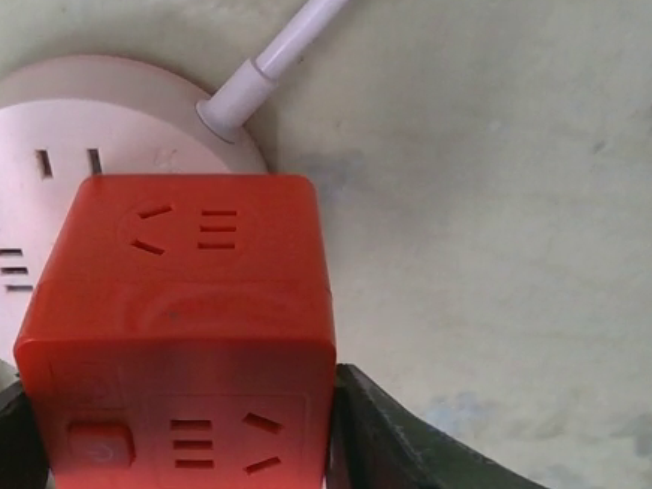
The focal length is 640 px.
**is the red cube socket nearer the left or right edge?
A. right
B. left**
B.

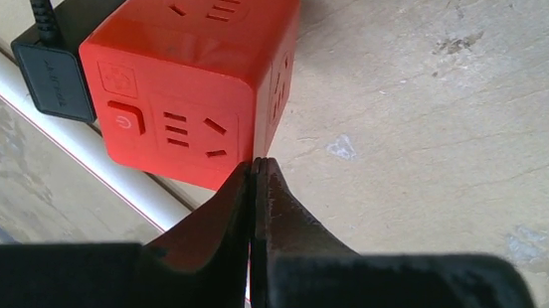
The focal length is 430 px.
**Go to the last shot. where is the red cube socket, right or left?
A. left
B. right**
A.

